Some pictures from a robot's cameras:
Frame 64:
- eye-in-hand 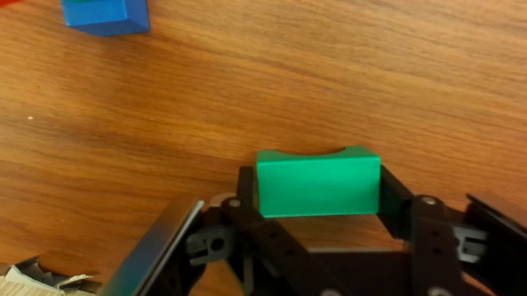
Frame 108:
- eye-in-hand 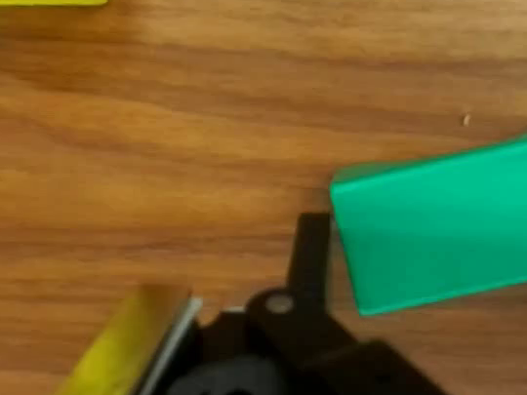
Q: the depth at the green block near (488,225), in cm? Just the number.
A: 15
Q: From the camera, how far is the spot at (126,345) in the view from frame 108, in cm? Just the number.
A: 11
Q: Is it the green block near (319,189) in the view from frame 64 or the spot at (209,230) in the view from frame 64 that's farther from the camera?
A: green block near (319,189) in the view from frame 64
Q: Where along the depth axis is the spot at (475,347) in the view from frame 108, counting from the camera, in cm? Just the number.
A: 18
